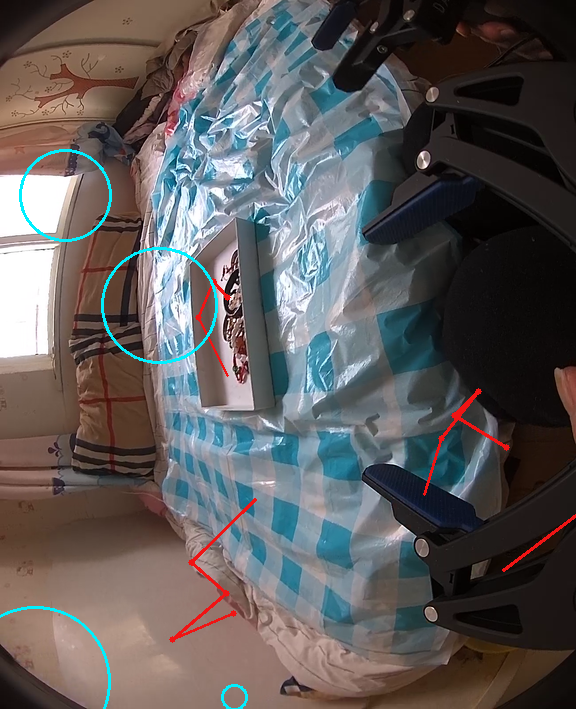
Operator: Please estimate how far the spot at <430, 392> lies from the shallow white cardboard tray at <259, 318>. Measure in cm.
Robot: around 25.1 centimetres
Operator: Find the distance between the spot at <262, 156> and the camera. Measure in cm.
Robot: around 35.1 centimetres
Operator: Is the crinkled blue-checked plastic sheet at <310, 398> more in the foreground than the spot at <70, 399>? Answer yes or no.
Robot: yes
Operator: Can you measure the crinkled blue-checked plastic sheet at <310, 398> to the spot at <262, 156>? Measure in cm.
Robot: around 37.6 centimetres
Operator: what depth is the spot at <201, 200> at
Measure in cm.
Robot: around 49.4 centimetres
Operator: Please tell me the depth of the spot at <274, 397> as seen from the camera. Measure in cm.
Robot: around 37.5 centimetres
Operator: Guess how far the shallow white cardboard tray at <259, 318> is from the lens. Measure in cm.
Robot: around 38.0 centimetres
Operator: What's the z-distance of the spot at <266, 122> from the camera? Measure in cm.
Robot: around 31.8 centimetres
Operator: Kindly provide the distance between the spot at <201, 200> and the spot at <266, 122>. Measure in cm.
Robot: around 23.6 centimetres
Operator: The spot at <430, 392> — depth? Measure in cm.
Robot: around 20.0 centimetres
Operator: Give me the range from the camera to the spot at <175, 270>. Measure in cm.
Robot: around 68.1 centimetres
